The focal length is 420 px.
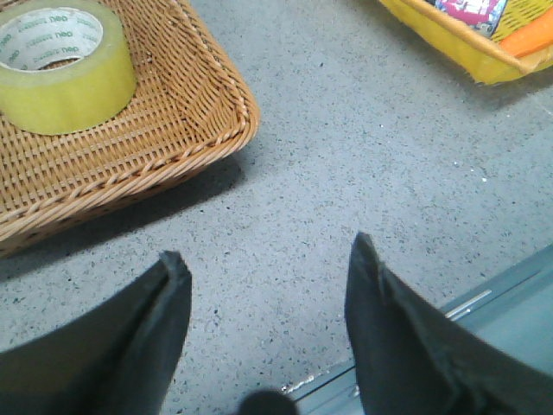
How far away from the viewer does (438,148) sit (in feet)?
1.178

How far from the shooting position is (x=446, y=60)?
0.423 m

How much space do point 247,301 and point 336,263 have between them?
67mm

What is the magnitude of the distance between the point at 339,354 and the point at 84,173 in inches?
8.73

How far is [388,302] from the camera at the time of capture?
93 mm

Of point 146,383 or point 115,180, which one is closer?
point 146,383

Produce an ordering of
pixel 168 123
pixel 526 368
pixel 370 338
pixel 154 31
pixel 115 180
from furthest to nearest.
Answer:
1. pixel 154 31
2. pixel 168 123
3. pixel 115 180
4. pixel 370 338
5. pixel 526 368

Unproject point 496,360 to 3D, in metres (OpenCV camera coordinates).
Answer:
(0.036, 0.028, 0.070)

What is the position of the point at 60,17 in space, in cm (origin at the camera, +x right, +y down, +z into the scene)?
(-17.9, -14.1, 35.4)

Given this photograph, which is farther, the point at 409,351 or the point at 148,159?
the point at 148,159

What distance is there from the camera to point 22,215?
9.34 inches

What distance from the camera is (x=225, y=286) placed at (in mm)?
285

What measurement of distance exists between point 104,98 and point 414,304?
0.308 metres

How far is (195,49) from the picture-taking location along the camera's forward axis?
0.335 m

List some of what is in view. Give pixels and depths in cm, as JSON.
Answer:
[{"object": "brown basket", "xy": [199, 112], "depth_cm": 33.8}]

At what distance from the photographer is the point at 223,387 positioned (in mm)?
250

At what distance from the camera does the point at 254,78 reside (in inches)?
15.92

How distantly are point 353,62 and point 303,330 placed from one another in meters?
0.268
